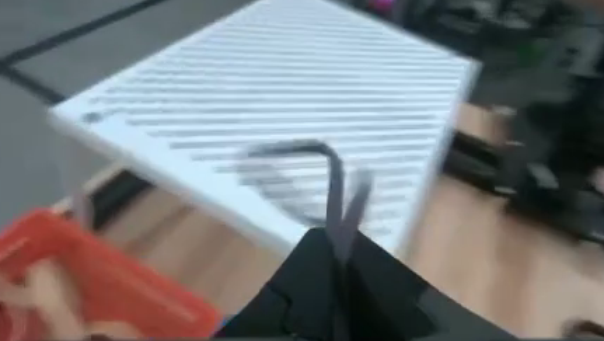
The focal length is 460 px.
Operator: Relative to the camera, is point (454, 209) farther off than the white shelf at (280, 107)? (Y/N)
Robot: Y
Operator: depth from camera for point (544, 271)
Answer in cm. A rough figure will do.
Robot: Roughly 46 cm from the viewpoint.
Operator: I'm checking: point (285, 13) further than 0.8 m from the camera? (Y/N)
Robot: N
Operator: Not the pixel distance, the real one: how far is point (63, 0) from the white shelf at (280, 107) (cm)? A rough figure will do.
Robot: 255 cm
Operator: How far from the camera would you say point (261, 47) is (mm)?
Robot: Point (261, 47) sits about 384 mm away.
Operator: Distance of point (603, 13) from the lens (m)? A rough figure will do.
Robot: Depth: 1.43 m.
